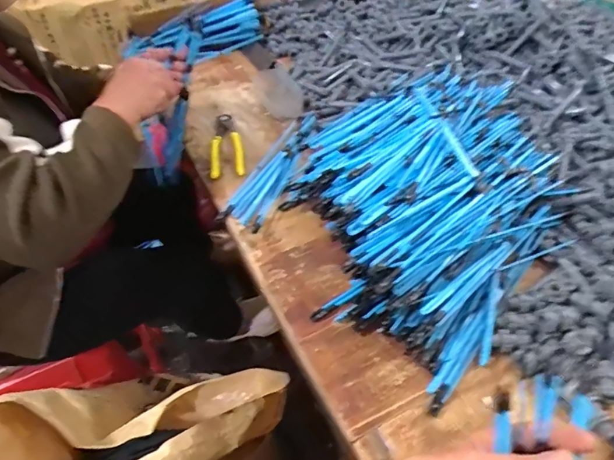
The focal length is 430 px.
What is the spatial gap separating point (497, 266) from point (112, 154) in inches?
18.65

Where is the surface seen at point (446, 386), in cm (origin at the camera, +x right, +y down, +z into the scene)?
(13.8, 15.5, 42.7)

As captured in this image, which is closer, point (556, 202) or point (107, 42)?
point (556, 202)

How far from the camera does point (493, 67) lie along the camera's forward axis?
72.6cm

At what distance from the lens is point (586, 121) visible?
0.643 m

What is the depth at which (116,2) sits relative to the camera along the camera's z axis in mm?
1852

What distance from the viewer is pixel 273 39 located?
3.240 ft

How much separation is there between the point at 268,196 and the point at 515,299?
347 millimetres

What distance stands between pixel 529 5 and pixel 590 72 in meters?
0.178

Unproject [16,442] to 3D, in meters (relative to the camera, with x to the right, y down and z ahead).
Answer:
(-0.406, 0.297, 0.604)

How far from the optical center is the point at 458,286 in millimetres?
471

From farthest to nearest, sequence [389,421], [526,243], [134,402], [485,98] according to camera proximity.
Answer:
[134,402], [485,98], [526,243], [389,421]

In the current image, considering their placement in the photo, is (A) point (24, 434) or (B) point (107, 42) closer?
(A) point (24, 434)

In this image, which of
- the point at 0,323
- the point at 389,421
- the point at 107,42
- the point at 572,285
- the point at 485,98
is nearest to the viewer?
the point at 389,421

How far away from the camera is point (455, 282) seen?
18.58 inches

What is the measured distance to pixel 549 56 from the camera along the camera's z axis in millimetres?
700

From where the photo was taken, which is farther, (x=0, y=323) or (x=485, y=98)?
(x=0, y=323)

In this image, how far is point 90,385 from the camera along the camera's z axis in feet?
2.746

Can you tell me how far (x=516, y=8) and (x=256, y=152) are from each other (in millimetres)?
519

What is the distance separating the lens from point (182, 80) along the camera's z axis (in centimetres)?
72.1

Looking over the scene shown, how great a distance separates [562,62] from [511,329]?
49.1 centimetres

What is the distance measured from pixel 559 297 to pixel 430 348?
15.5 centimetres

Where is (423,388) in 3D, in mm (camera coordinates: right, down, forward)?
(118, 160, 437)
